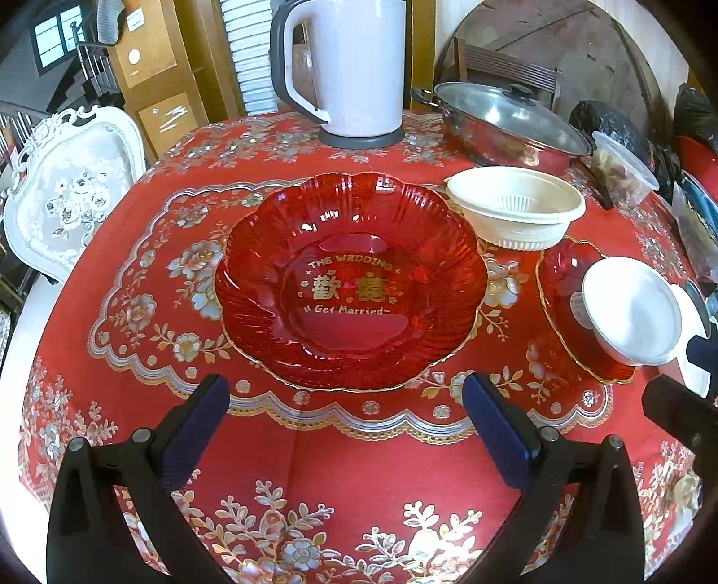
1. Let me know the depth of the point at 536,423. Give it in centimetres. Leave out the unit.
15.7
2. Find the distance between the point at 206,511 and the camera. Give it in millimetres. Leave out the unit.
137
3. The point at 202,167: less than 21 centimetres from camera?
no
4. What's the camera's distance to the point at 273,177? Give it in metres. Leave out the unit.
0.338
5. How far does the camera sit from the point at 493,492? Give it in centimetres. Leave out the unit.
13.6
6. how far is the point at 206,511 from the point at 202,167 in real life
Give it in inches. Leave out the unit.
18.5
